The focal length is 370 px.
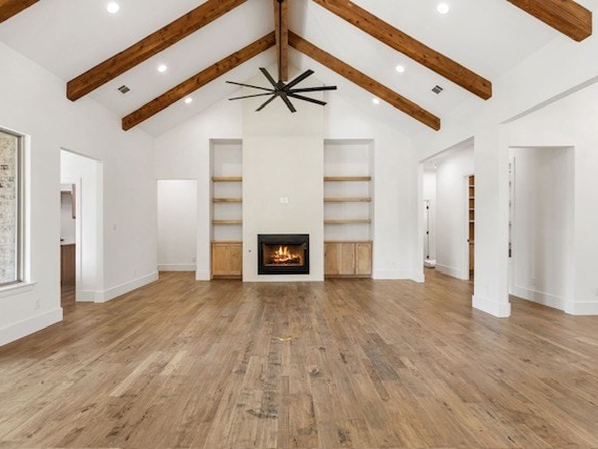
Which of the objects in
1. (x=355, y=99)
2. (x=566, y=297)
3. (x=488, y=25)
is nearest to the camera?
(x=488, y=25)

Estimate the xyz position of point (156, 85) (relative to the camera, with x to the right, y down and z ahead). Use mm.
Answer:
(-2399, -2325, 6081)

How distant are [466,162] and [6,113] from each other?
8.00 m

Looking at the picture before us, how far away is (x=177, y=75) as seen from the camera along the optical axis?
614 centimetres

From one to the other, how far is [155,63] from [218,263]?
163 inches

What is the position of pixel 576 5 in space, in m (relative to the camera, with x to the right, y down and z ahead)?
(2.43, -1.92, 3.27)

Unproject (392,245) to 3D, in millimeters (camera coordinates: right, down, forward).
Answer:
(2047, 461, 8079)

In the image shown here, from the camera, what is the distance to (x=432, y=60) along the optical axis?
193 inches

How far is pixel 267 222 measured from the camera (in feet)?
25.5

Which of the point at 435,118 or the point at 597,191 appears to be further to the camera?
the point at 435,118

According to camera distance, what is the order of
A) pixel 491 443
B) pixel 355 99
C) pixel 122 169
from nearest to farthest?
pixel 491 443
pixel 122 169
pixel 355 99

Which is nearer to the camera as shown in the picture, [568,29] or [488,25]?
[568,29]

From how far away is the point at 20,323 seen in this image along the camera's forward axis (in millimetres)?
3891

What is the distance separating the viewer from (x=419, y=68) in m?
5.46

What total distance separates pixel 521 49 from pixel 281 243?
16.9ft

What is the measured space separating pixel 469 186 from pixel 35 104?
26.1 feet

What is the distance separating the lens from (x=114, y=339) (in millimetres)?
3813

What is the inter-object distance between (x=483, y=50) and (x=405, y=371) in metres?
3.76

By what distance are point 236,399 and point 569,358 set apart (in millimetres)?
2933

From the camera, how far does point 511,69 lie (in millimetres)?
4436

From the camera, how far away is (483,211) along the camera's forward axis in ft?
17.0

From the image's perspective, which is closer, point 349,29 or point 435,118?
point 349,29

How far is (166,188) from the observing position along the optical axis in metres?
9.50
